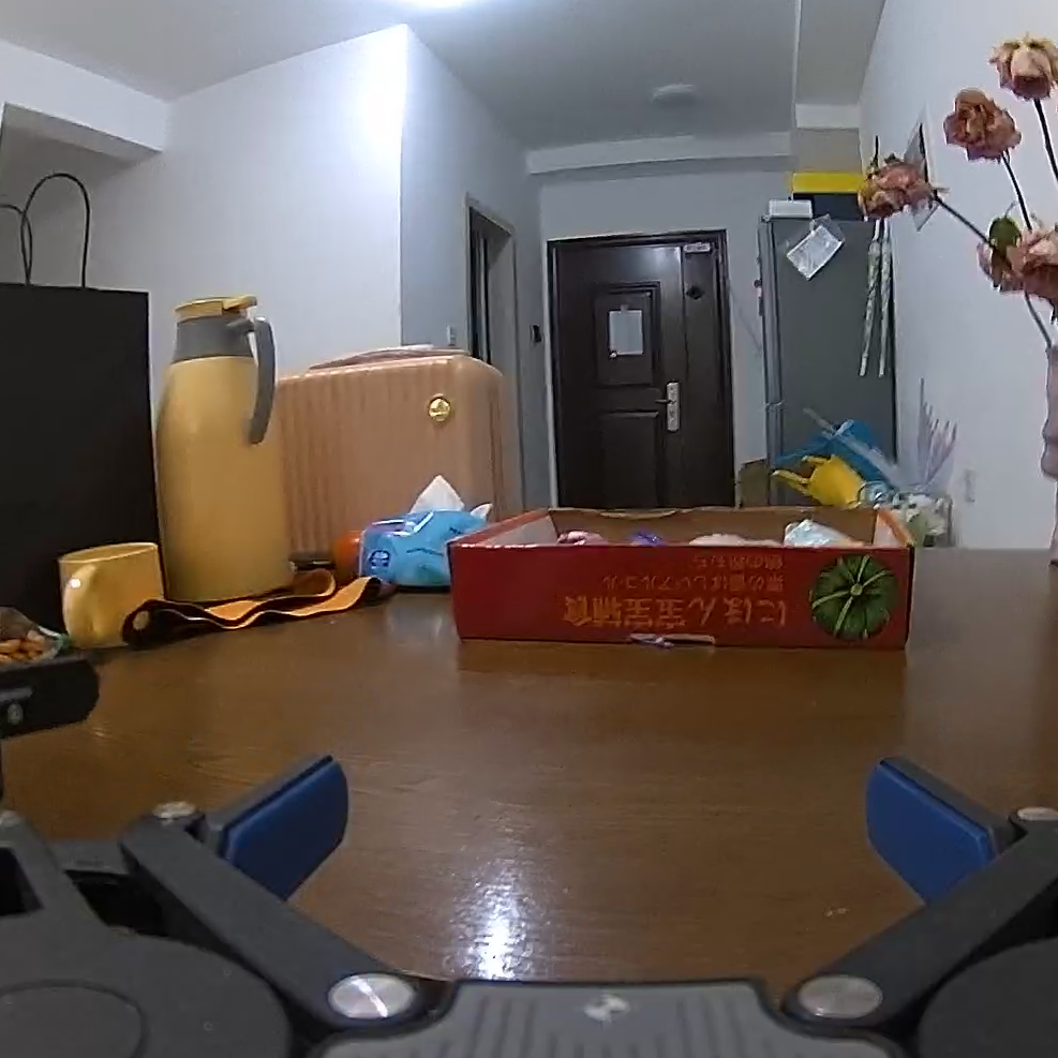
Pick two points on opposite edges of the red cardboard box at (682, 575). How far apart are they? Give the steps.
Real size ~ 32.6 cm
Edges: (449, 570), (915, 580)
Size in the image = sqrt((915 - 449)**2 + (580 - 570)**2) = 466 px
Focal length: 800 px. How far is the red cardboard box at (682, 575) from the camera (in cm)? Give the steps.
Depth = focal length * real size / size in the image = 800 * 32.6 / 466 = 56.0 cm
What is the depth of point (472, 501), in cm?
86.6
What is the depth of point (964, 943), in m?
0.06
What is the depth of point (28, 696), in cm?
15.9
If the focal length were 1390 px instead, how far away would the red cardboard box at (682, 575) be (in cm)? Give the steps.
Depth = focal length * real size / size in the image = 1390 * 32.6 / 466 = 97.2 cm
